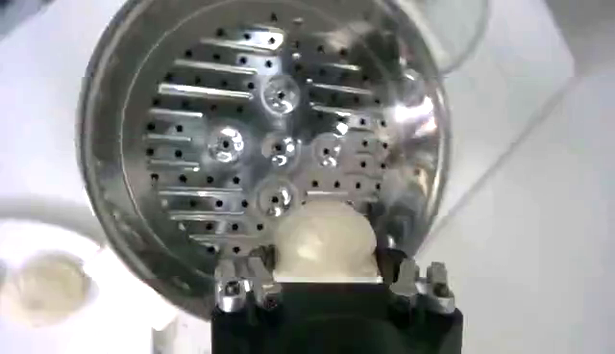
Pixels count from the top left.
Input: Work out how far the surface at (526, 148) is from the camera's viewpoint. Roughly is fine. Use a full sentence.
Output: From the viewpoint of this photo, the surface at (526, 148) is 59 cm away.
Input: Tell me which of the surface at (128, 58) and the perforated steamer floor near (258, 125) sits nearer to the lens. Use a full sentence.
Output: Depth-wise, of the surface at (128, 58) and the perforated steamer floor near (258, 125), the nearer is the surface at (128, 58).
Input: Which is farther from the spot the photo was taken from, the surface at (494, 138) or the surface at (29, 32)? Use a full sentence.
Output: Of the pair the surface at (494, 138) and the surface at (29, 32), the one farther out is the surface at (494, 138).
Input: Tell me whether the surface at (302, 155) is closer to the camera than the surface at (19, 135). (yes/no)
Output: yes
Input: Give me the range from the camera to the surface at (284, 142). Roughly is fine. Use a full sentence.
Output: The surface at (284, 142) sits 31 cm from the camera.
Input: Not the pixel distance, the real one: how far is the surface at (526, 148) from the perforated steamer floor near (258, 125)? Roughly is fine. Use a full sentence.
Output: The vector from the surface at (526, 148) to the perforated steamer floor near (258, 125) has a length of 53 cm.
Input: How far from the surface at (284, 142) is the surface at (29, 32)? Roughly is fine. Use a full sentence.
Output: The surface at (284, 142) lies at a distance from the surface at (29, 32) of about 34 cm.
